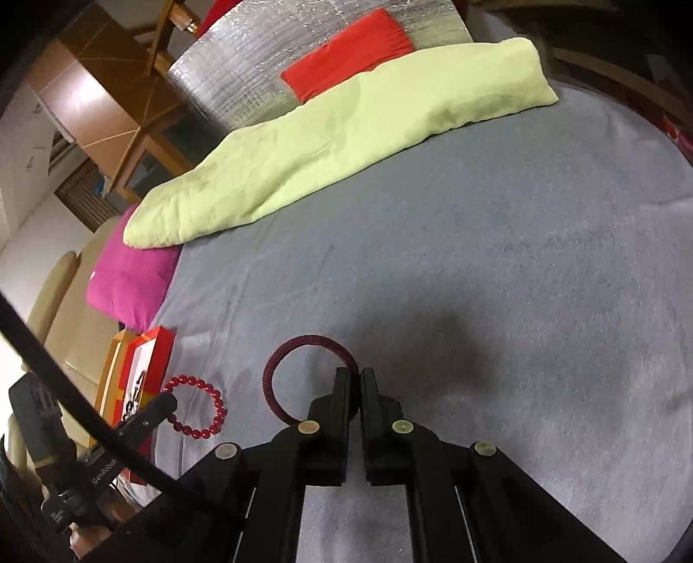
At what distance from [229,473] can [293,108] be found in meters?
1.023

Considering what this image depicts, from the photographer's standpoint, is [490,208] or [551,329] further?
[490,208]

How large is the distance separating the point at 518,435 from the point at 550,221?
14.6 centimetres

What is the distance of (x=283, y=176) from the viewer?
1.167 ft

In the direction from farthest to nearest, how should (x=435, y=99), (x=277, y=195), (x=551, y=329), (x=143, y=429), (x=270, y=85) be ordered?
(x=270, y=85) → (x=277, y=195) → (x=435, y=99) → (x=143, y=429) → (x=551, y=329)

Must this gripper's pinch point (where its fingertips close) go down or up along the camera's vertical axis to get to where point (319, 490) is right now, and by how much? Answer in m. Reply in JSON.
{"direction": "down", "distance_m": 0.077}

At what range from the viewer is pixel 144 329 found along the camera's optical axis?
0.480 meters

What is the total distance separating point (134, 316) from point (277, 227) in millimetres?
445

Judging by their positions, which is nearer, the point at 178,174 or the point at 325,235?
the point at 325,235

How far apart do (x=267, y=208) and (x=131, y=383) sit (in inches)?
19.01

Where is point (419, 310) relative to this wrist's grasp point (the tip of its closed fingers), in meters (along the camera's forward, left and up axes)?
(0.038, -0.043, 0.033)

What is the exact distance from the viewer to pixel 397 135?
280 mm

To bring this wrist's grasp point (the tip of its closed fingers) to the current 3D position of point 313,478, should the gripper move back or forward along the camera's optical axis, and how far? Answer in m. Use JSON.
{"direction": "back", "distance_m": 0.068}

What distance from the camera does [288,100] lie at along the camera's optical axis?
0.711m

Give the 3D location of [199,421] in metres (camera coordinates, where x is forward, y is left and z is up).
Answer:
(0.228, 0.159, -0.122)

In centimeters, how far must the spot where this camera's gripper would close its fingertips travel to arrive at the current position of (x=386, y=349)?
4.3

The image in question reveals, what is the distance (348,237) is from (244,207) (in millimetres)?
242

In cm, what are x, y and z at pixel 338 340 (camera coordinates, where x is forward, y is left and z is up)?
(18.9, 0.9, -2.5)

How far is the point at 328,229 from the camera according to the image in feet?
0.910

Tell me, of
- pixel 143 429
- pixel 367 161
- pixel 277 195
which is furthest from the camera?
pixel 277 195

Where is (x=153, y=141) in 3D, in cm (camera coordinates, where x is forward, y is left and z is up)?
(60.7, 69.5, 57.7)

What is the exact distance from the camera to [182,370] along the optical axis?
0.988ft

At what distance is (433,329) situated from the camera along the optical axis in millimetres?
156

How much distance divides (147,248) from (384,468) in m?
0.688

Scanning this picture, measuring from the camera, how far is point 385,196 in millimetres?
257

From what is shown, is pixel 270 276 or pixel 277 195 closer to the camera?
pixel 270 276

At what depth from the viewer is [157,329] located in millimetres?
365
